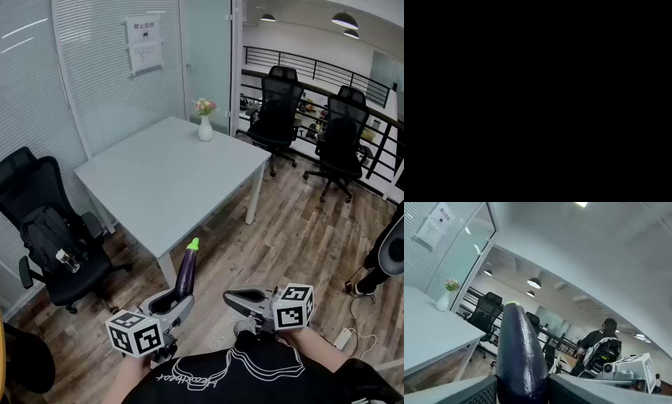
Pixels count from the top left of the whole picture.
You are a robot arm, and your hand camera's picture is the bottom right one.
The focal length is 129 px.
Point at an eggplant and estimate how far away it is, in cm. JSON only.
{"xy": [520, 358], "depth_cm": 10.1}
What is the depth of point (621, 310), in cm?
280.1
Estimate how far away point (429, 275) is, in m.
1.471
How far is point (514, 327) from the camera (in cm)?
11.7
